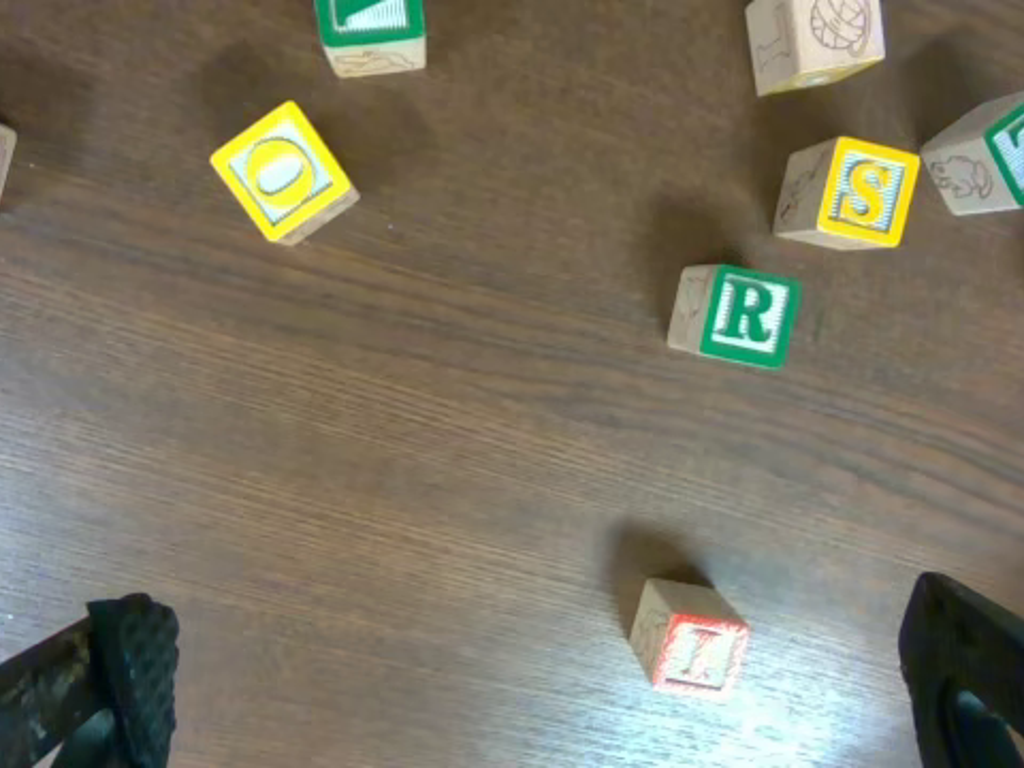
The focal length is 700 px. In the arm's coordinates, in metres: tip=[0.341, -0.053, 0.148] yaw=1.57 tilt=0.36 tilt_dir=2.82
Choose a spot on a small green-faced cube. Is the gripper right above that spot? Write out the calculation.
Small green-faced cube: pixel (737, 306)
Where the gripper would land: (463, 426)
Gap right in the picture ≈ 0.088 m
Gap up in the picture ≈ 0.045 m
Picture right, in the arm's axes = (cos(yaw), sin(yaw)) = (cos(1.57), sin(1.57)) = (0.001, 1.000)
Picture up, in the arm's axes = (-sin(yaw), cos(yaw)) = (-1.000, 0.001)
Move = gap right × picture right + gap up × picture up = 0.088 × (0.001, 1.000) + 0.045 × (-1.000, 0.001) = (-0.045, 0.088) m
Target = tip + move = (0.341, -0.053) + (-0.045, 0.088) = (0.296, 0.035) m
Distance to move = √((-0.045)² + 0.088²) = 0.099 m
Lined up (within 0.02 m)? 0.099 ≥ 0.02, so no
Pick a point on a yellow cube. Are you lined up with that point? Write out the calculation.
Yellow cube: pixel (850, 178)
Where the gripper would land: (463, 426)
Gap right in the picture ≈ 0.124 m
Gap up in the picture ≈ 0.087 m
Picture right, in the arm's axes = (cos(yaw), sin(yaw)) = (cos(1.57), sin(1.57)) = (0.001, 1.000)
Picture up, in the arm's axes = (-sin(yaw), cos(yaw)) = (-1.000, 0.001)
Move = gap right × picture right + gap up × picture up = 0.124 × (0.001, 1.000) + 0.087 × (-1.000, 0.001) = (-0.087, 0.124) m
Target = tip + move = (0.341, -0.053) + (-0.087, 0.124) = (0.254, 0.071) m
Distance to move = √((-0.087)² + 0.124²) = 0.151 m
Lined up (within 0.02 m)? 0.151 ≥ 0.02, so no
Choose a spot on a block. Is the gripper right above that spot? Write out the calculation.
Block: pixel (276, 167)
Where the gripper would land: (463, 426)
Gap right in the picture ≈ -0.057 m
Gap up in the picture ≈ 0.084 m
Picture right, in the arm's axes = (cos(yaw), sin(yaw)) = (cos(1.57), sin(1.57)) = (0.001, 1.000)
Picture up, in the arm's axes = (-sin(yaw), cos(yaw)) = (-1.000, 0.001)
Move = gap right × picture right + gap up × picture up = -0.057 × (0.001, 1.000) + 0.084 × (-1.000, 0.001) = (-0.084, -0.057) m
Target = tip + move = (0.341, -0.053) + (-0.084, -0.057) = (0.257, -0.110) m
Distance to move = √((-0.084)² + (-0.057)²) = 0.102 m
Lined up (within 0.02 m)? 0.102 ≥ 0.02, so no
